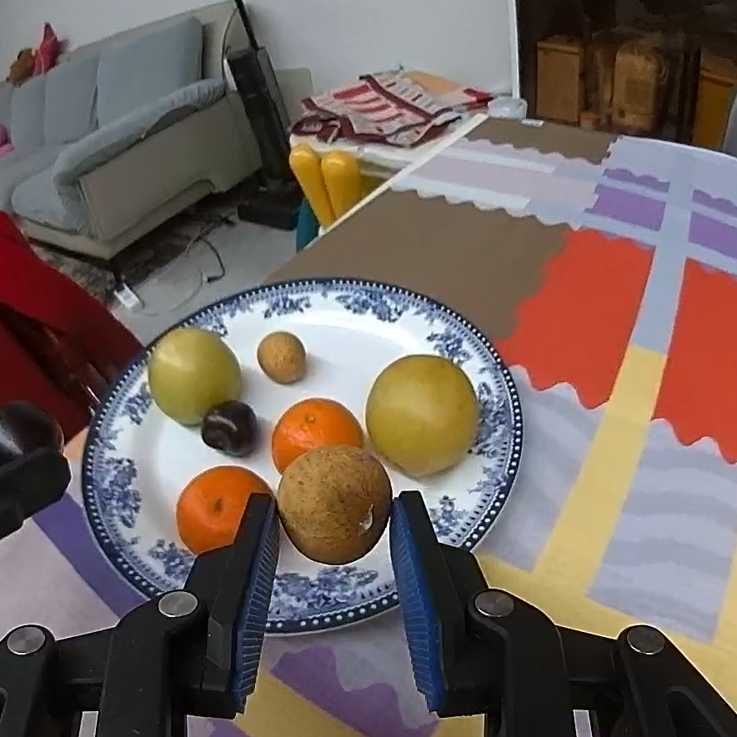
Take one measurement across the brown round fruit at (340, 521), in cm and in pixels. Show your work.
Physical span ≈ 2.8 cm
Edges: (322, 445), (350, 563)
Apparent span = √((350 - 322)² + (563 - 445)²) = 121 px
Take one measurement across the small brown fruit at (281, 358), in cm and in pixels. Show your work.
Physical span ≈ 2.8 cm
Edges: (281, 331), (281, 384)
Apparent span = 384 - 331 = 53 px
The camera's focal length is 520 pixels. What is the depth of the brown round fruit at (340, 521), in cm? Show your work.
Depth = focal length × physical span / apparent span = 520 × 2.8 / 121 = 12.0 cm
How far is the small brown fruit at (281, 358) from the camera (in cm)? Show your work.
Depth = focal length × physical span / apparent span = 520 × 2.8 / 53 = 27.5 cm
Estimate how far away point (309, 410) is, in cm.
21.4
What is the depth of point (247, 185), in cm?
219.1
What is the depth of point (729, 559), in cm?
16.3
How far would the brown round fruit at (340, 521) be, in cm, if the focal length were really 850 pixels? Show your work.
Depth = focal length × physical span / apparent span = 850 × 2.8 / 121 = 19.7 cm
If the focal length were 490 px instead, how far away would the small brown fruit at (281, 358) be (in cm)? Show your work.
Depth = focal length × physical span / apparent span = 490 × 2.8 / 53 = 25.9 cm
